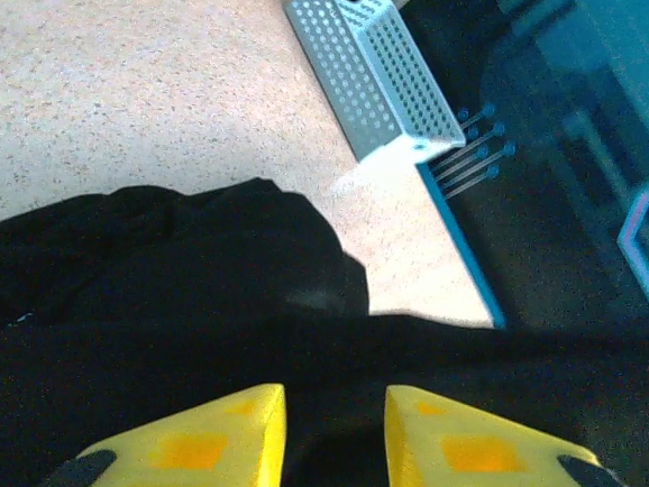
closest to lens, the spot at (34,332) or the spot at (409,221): The spot at (34,332)
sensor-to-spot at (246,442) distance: 67 mm
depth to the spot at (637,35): 572 mm
